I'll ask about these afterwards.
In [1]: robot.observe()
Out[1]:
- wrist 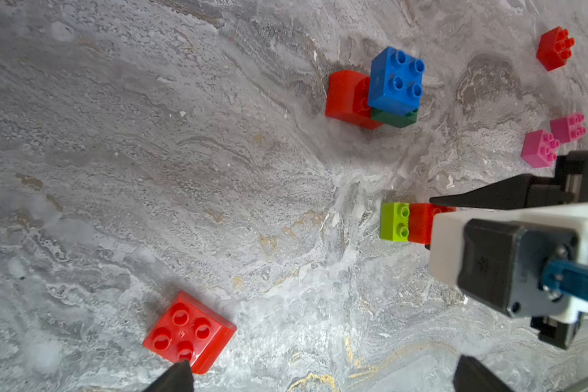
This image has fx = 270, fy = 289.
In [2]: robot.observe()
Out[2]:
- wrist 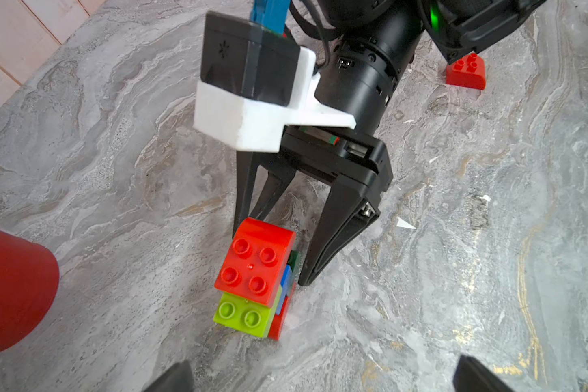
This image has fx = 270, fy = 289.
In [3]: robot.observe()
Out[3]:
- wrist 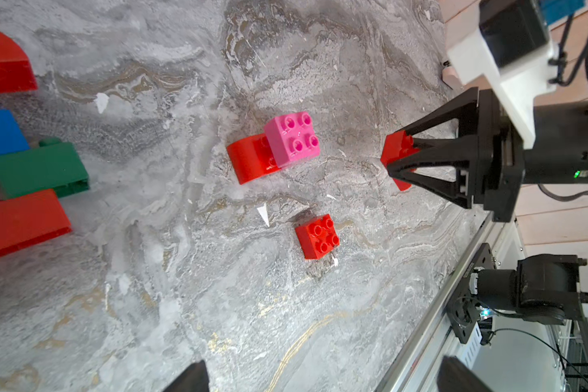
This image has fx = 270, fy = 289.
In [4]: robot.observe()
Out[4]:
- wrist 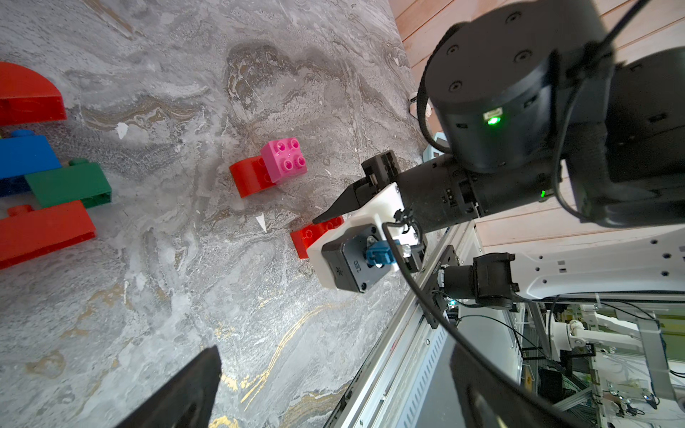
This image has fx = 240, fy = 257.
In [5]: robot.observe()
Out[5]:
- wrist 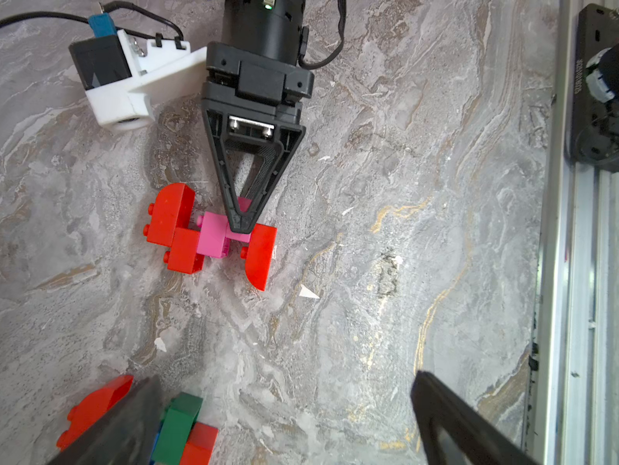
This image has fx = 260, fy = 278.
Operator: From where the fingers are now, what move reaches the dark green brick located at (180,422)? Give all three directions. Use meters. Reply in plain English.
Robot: 0.074 meters left, 0.101 meters down and 0.045 meters forward in the hand's frame.
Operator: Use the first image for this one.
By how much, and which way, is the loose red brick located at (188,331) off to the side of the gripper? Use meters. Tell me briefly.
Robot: That's 0.083 meters left.
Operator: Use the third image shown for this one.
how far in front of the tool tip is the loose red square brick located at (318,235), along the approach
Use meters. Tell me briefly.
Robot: 0.156 meters.
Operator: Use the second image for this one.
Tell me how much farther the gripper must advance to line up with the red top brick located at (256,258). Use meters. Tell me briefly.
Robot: 0.066 meters.
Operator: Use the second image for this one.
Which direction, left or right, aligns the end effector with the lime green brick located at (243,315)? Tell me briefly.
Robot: Left, that's it.
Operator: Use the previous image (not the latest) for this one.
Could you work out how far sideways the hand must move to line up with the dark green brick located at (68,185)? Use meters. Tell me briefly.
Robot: 0.158 meters left.
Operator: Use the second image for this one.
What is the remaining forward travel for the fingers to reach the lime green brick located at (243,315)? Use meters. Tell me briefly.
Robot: About 0.055 meters.
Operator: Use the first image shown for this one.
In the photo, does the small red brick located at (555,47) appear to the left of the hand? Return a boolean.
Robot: false
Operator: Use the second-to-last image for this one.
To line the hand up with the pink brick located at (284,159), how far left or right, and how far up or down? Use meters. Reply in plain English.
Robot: 0.047 meters left and 0.034 meters up to line up with the pink brick located at (284,159).
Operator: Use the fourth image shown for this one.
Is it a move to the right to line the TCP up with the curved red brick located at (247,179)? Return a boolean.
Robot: false
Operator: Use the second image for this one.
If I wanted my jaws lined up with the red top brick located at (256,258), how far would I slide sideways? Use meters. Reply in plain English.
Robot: Roughly 0.038 meters left for the red top brick located at (256,258).
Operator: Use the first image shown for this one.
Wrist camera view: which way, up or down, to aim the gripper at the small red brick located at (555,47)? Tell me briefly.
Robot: The gripper should go up.
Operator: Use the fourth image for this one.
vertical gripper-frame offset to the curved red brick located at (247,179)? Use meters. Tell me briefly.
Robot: Around 0.014 meters up, I think.
